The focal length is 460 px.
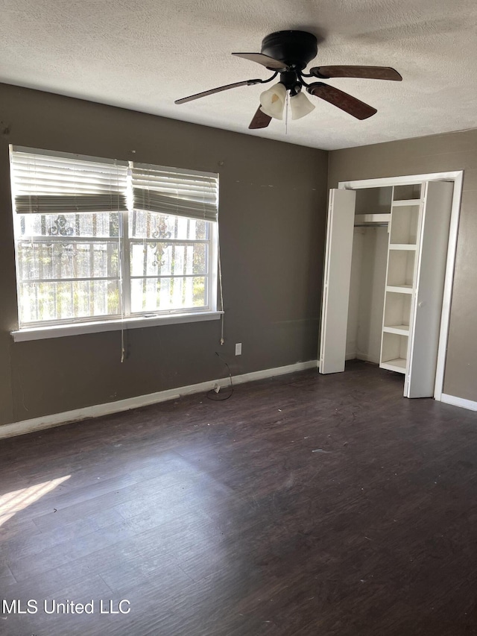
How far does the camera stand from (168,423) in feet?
12.4

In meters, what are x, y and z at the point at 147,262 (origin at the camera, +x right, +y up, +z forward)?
(-0.80, 0.48, 4.07)

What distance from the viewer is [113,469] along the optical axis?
3004 mm

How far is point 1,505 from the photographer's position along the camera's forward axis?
2568 mm

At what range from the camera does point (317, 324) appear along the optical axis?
5.55 m

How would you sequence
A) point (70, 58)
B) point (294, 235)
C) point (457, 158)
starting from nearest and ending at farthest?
point (70, 58), point (457, 158), point (294, 235)

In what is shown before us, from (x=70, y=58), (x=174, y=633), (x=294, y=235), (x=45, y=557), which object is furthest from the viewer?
(x=294, y=235)

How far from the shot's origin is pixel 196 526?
2.44 metres

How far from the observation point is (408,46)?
2365 mm

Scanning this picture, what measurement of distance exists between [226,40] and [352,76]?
2.29 ft

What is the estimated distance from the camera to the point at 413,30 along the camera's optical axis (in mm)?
2188

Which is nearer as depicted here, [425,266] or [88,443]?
[88,443]

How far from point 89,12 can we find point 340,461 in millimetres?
2946

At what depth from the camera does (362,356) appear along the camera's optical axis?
5969 millimetres

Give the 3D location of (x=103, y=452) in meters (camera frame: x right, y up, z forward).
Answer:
(-0.94, -0.94, 3.22)

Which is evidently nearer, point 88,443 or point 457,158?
point 88,443

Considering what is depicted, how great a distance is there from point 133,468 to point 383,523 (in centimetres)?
156

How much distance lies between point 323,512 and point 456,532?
692 mm

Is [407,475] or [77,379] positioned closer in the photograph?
[407,475]

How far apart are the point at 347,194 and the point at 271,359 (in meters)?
1.97

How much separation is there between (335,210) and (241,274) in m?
1.27

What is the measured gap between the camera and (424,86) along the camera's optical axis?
2936 mm

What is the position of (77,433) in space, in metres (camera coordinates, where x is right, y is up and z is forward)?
(-1.22, -0.88, 3.52)
